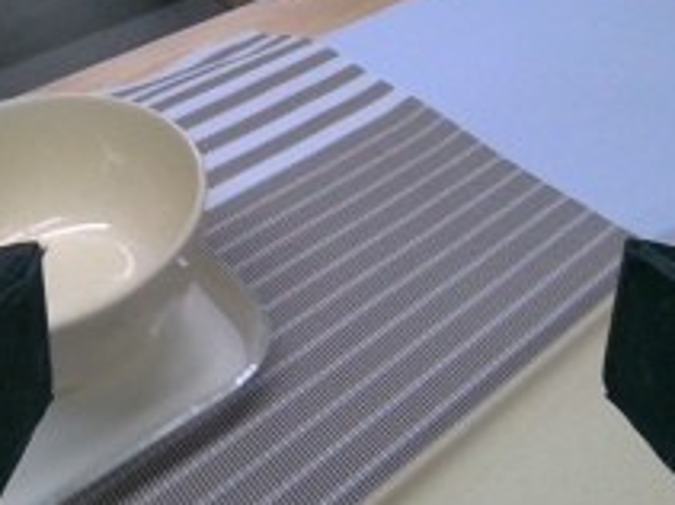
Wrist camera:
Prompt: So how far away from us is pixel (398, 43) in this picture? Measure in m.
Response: 0.425

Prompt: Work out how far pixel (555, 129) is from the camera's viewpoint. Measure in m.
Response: 0.373

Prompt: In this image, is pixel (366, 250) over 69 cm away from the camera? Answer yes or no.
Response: no

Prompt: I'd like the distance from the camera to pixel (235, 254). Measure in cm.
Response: 30.2

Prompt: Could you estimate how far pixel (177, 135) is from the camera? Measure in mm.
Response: 251

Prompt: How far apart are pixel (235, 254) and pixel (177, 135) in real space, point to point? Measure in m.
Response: 0.069

